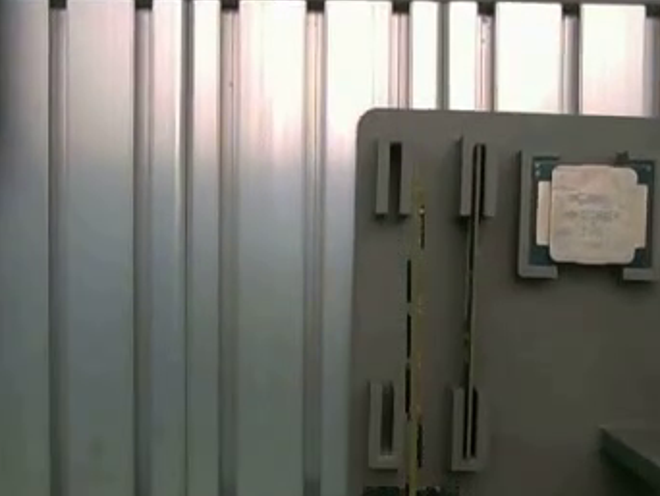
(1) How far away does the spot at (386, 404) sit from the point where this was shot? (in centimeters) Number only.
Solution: 33.8
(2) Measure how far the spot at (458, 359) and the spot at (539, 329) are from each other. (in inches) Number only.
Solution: 1.6
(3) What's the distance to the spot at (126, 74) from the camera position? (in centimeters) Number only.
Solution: 36.1
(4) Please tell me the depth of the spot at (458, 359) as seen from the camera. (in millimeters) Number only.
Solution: 345
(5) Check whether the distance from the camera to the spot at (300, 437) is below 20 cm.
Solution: no
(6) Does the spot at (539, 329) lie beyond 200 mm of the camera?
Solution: yes
